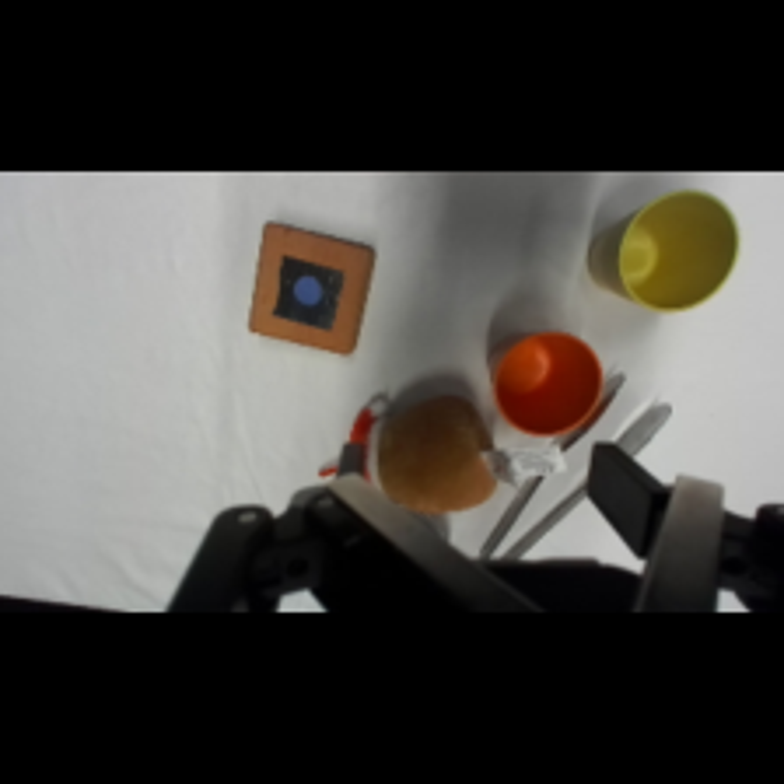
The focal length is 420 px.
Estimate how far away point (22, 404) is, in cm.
40.8
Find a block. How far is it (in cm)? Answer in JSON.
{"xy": [313, 288], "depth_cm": 34.1}
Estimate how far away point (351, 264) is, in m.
0.335
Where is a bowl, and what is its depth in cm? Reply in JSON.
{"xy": [435, 453], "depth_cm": 34.7}
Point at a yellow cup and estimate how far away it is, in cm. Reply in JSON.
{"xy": [666, 250], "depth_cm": 35.3}
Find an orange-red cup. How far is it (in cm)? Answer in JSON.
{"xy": [547, 379], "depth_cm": 38.1}
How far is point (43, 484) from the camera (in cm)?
42.9
